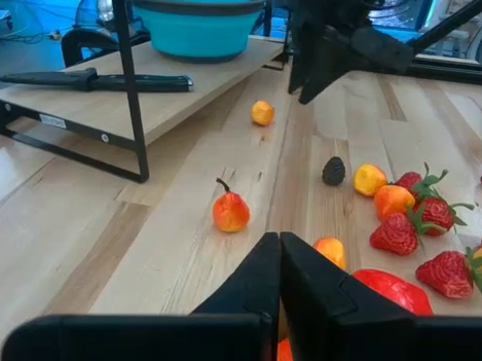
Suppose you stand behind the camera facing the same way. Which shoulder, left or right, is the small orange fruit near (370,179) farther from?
left

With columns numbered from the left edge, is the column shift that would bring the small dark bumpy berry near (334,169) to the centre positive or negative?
negative

